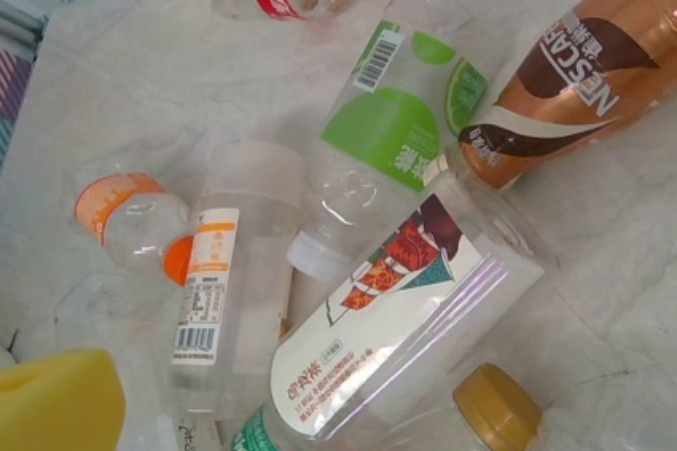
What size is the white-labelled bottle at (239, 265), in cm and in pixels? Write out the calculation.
Physical size ≈ 14.9 cm
Endpoints: (215, 418), (260, 143)
Size in the image = √((260 - 215)² + (418 - 143)²) = 279 px
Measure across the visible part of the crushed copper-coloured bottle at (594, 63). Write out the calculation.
Physical size ≈ 5.4 cm
Endpoints: (560, 19), (638, 118)
Size in the image = √((638 - 560)² + (118 - 19)²) = 126 px
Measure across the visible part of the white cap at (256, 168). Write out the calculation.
Physical size ≈ 3.1 cm
Endpoints: (253, 192), (261, 142)
Size in the image = √((261 - 253)² + (192 - 142)²) = 51 px
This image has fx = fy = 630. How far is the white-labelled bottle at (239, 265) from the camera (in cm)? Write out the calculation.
Depth = focal length × physical size / size in the image = 630 × 14.9 / 279 = 33.6 cm
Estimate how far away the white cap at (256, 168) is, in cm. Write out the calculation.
Depth = focal length × physical size / size in the image = 630 × 3.1 / 51 = 38.3 cm
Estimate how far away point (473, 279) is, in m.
0.241
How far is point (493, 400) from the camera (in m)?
0.244
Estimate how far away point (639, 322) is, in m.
0.264
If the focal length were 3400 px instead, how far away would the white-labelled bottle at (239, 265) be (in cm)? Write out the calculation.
Depth = focal length × physical size / size in the image = 3400 × 14.9 / 279 = 181.6 cm
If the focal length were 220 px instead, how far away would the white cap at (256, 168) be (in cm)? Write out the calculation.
Depth = focal length × physical size / size in the image = 220 × 3.1 / 51 = 13.4 cm
